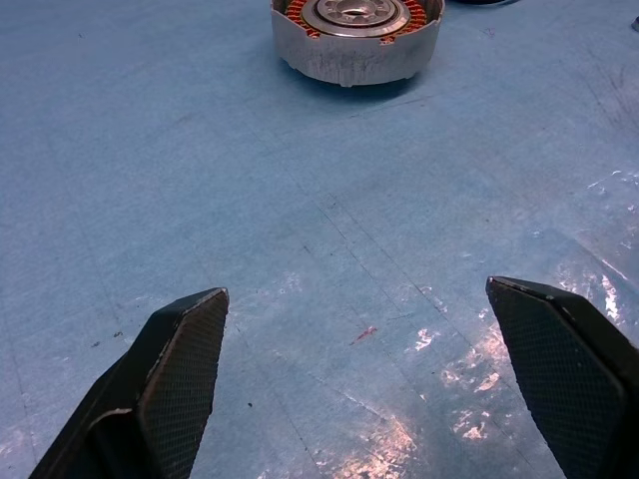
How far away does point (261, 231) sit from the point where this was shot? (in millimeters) 155 millimeters
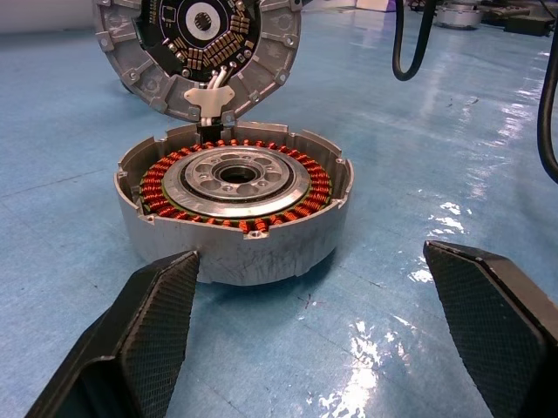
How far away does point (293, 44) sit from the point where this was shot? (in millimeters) 157 millimeters
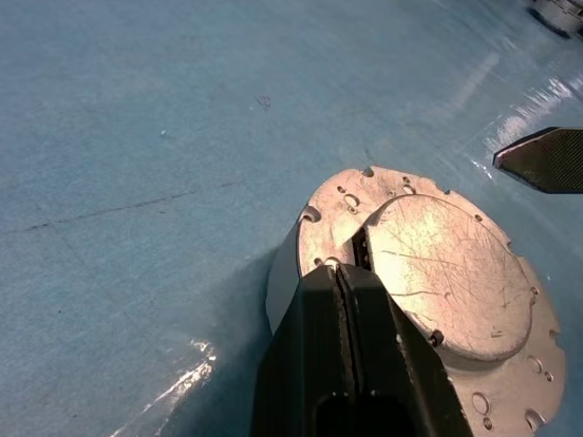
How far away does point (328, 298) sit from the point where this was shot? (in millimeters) 78 millimeters
